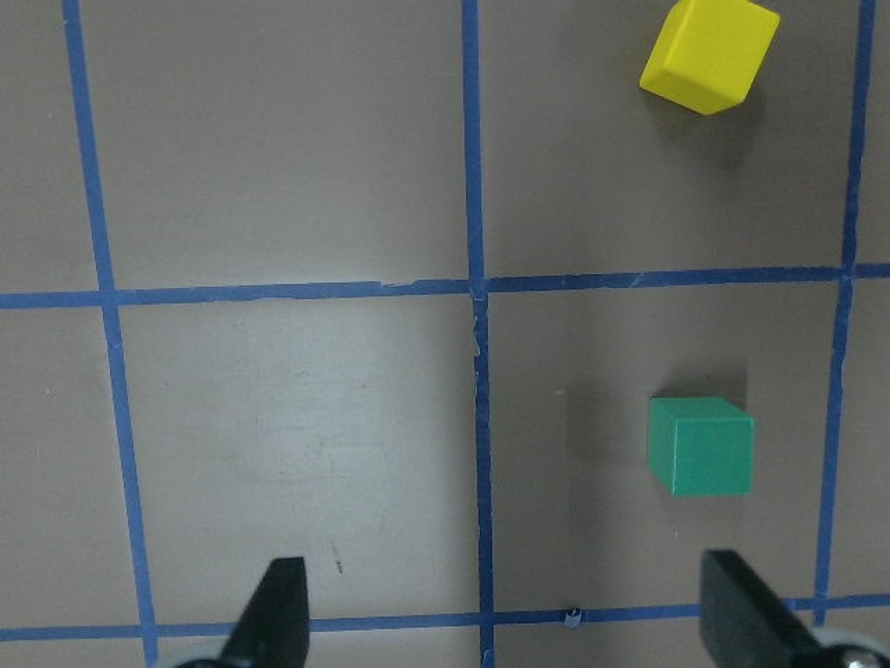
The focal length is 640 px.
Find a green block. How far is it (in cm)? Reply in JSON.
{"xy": [700, 437], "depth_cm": 39.1}
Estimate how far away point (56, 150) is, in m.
0.404
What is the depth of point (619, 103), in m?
0.402
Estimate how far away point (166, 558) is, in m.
0.453
